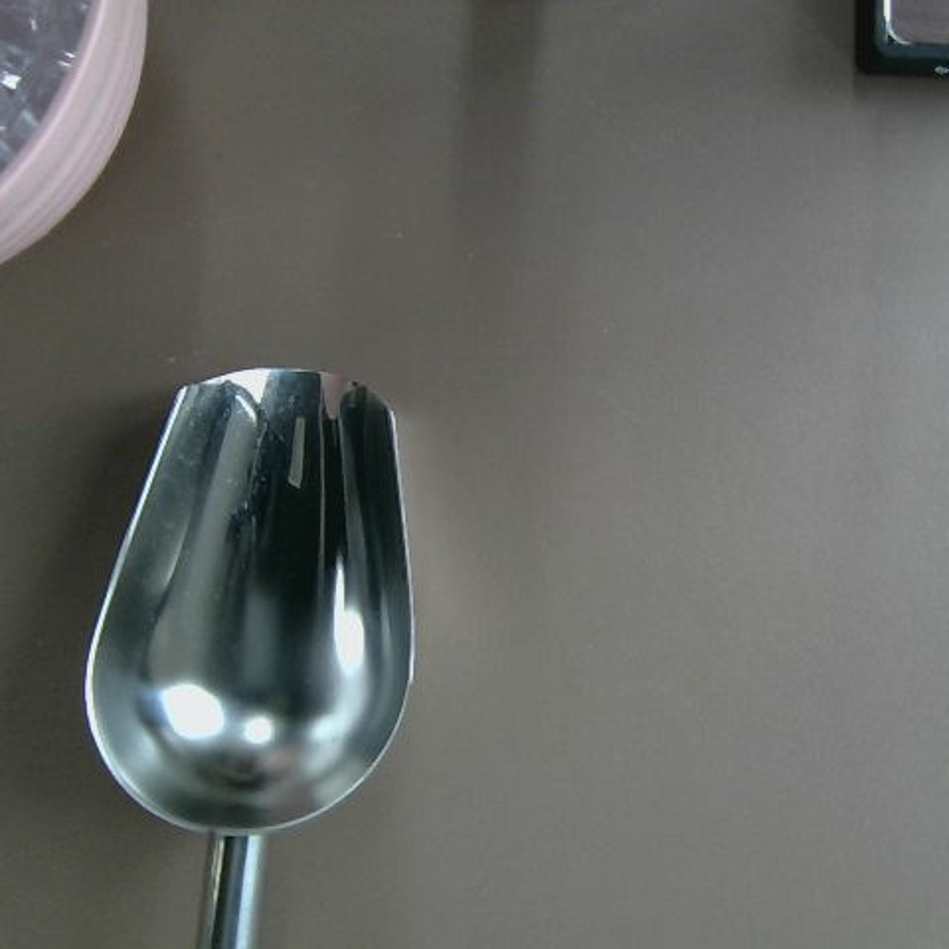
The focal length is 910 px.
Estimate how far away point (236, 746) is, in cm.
29.2
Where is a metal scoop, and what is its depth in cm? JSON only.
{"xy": [254, 651], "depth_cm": 29.5}
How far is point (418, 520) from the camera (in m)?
0.324
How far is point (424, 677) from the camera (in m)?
0.324
